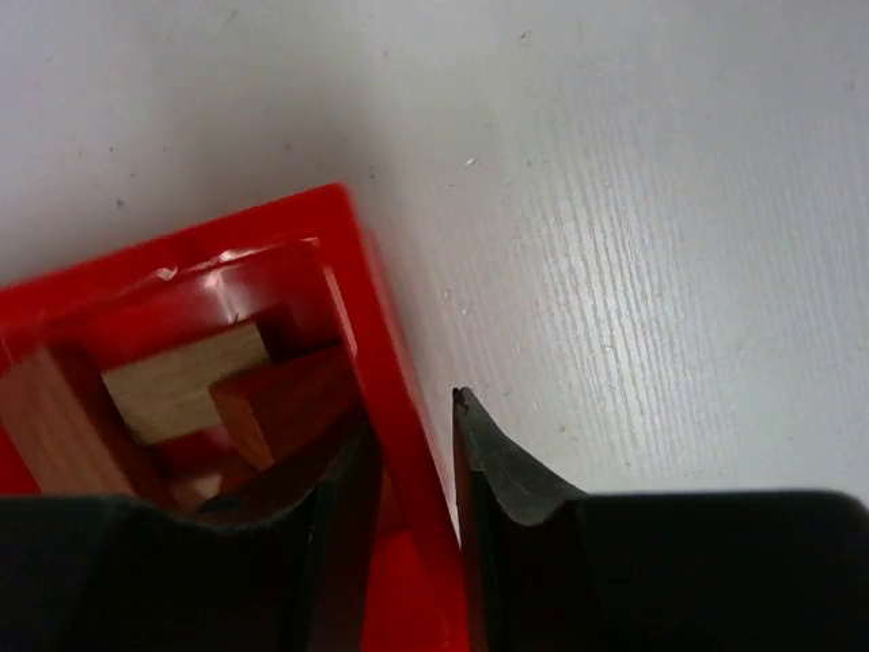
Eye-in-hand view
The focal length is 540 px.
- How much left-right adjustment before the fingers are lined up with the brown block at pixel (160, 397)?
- Roughly 7.8 centimeters left for the brown block at pixel (160, 397).
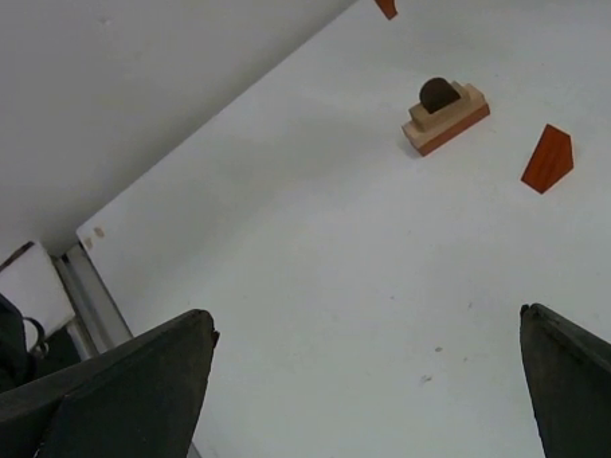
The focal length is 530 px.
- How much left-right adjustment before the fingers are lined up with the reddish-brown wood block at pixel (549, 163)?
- Roughly 15.8 centimeters right for the reddish-brown wood block at pixel (549, 163).
